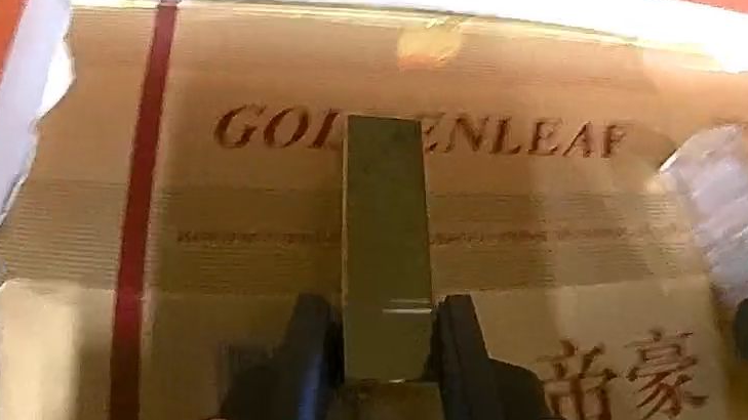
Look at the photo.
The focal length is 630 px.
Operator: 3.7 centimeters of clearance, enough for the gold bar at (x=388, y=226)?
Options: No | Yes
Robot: Yes
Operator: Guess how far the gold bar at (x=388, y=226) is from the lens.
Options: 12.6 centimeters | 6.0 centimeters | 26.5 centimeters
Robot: 12.6 centimeters
